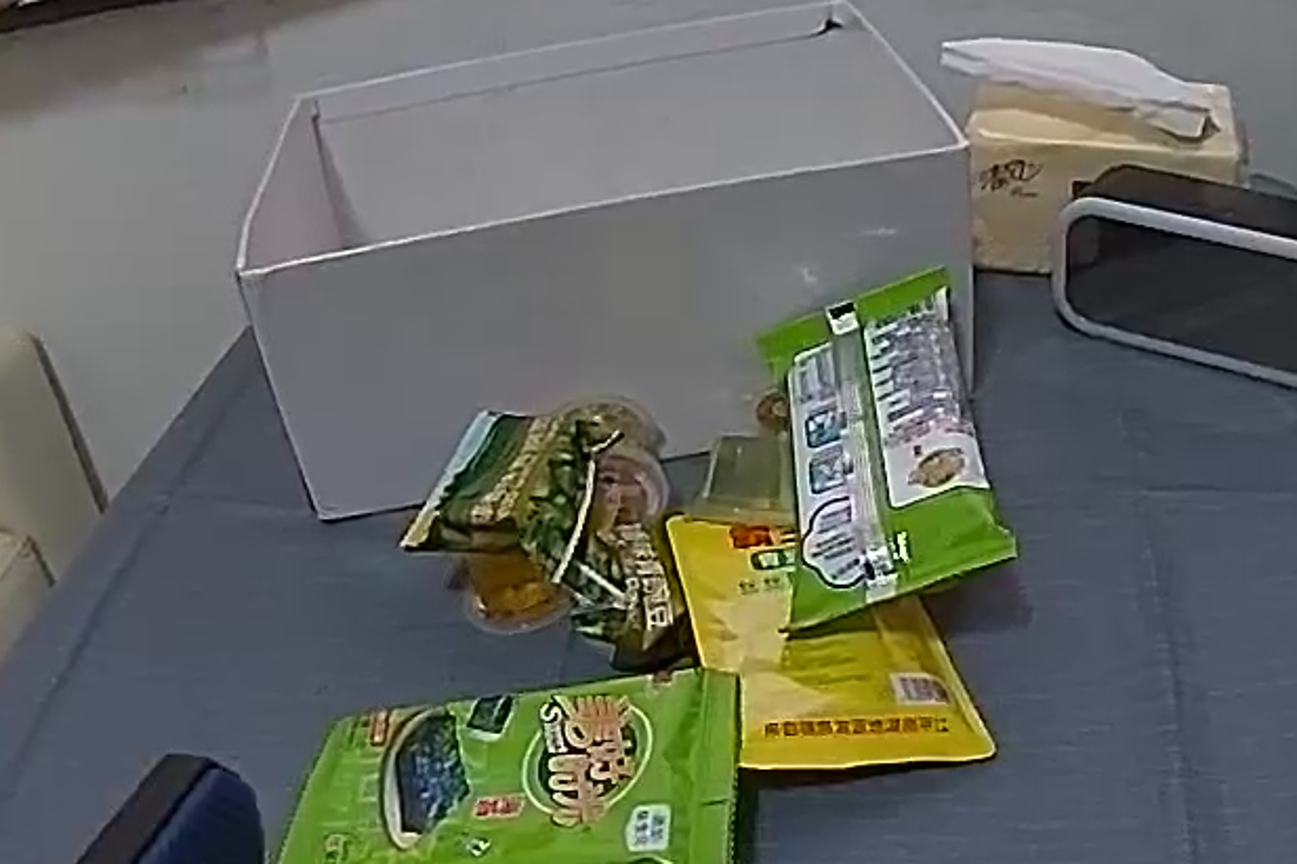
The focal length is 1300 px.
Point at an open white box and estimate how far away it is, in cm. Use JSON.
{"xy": [602, 247], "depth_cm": 47.7}
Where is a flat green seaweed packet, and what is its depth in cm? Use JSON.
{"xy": [507, 789], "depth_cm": 37.1}
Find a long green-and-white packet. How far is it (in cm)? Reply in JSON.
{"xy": [883, 465], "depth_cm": 43.3}
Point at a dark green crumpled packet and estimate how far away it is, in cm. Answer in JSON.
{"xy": [537, 488], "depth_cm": 43.6}
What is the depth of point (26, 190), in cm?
89.4
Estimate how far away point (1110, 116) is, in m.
0.59
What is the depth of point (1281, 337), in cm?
53.2
